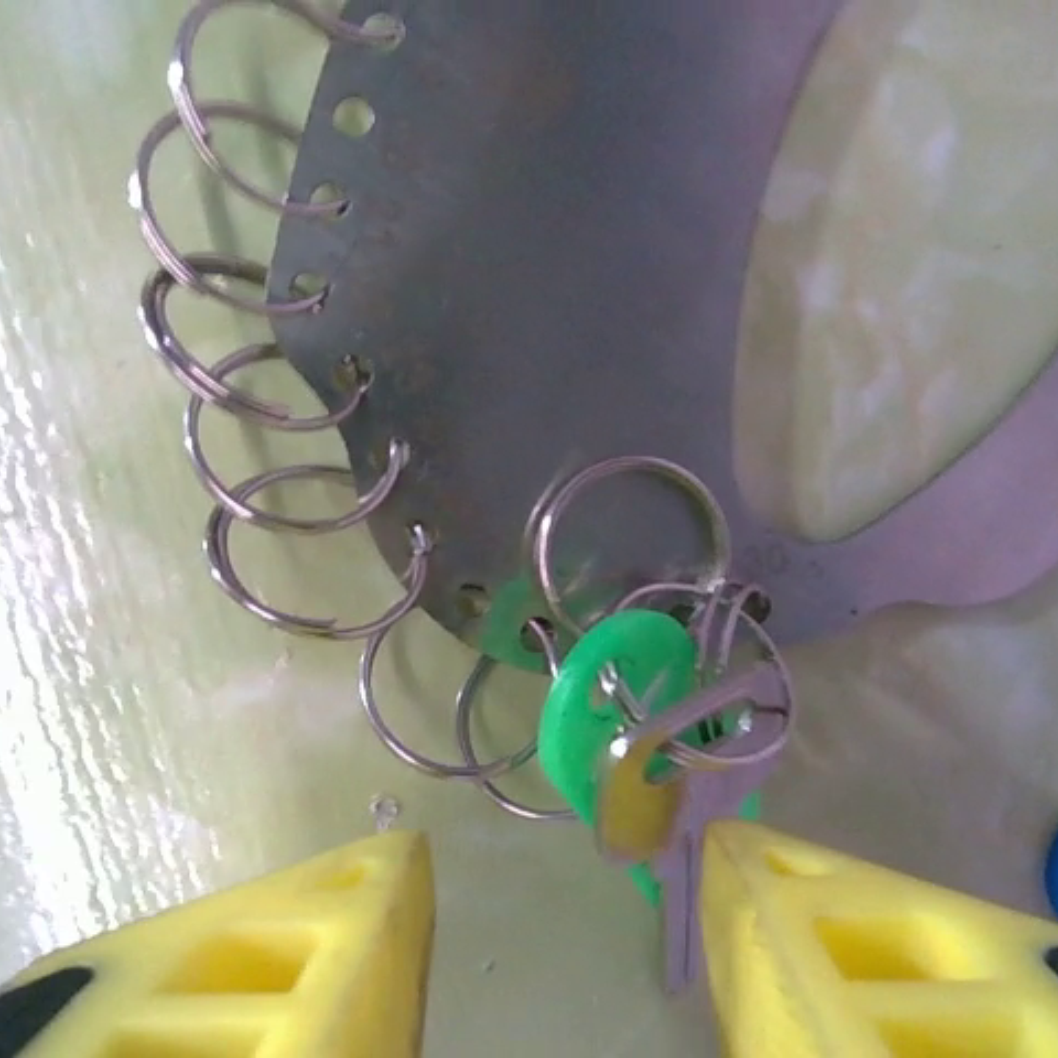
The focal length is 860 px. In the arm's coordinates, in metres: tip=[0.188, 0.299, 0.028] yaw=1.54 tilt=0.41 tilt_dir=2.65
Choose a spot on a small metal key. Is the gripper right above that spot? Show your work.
Small metal key: pixel (655, 821)
Going straight down, the gripper lands at: (541, 810)
Error right in the picture ≈ 0.008 m
Error up in the picture ≈ 0.008 m
Picture right, in the arm's axes = (cos(yaw), sin(yaw)) = (cos(1.54), sin(1.54)) = (0.031, 1.000)
Picture up, in the arm's axes = (-sin(yaw), cos(yaw)) = (-1.000, 0.031)
Move = error right × picture right + error up × picture up = 0.008 × (0.031, 1.000) + 0.008 × (-1.000, 0.031) = (-0.008, 0.008) m
New position = tip + move = (0.188, 0.299) + (-0.008, 0.008) = (0.180, 0.307) m
Distance to move = √((-0.008)² + 0.008²) = 0.011 m
Lined up (within 0.02 m)? 0.011 < 0.02, so yes
